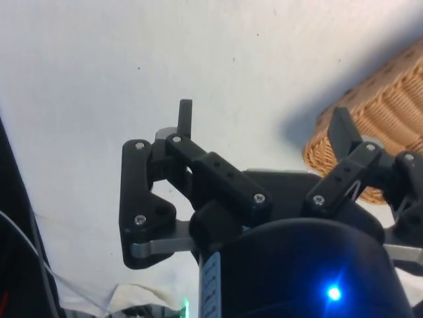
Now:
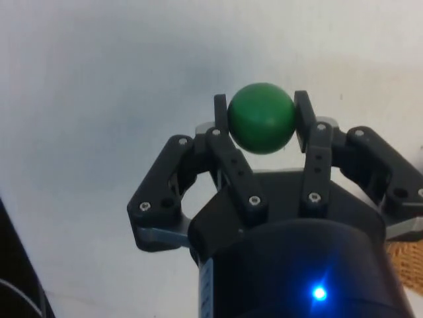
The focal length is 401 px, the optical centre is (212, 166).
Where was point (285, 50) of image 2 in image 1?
out of view
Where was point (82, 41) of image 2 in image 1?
out of view
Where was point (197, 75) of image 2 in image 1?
out of view
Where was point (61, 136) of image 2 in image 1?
[53, 47]
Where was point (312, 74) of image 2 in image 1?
out of view
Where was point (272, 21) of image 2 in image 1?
out of view
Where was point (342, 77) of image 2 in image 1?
out of view
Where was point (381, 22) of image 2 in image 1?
out of view
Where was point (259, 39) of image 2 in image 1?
out of view
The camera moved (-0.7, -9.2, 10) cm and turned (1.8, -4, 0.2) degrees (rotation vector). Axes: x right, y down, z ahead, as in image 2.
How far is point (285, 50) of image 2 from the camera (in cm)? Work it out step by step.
Same point in image 1: out of view, so can't triangulate
Depth ~ 31.2 cm
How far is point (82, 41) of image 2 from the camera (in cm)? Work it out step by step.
Same point in image 1: out of view, so can't triangulate
Depth ~ 31.2 cm
